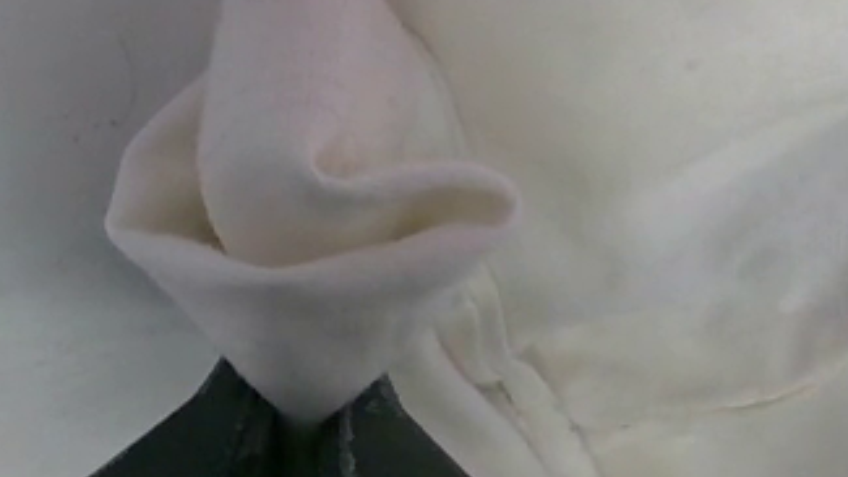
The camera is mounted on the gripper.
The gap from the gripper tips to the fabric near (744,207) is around 6.7 centimetres.
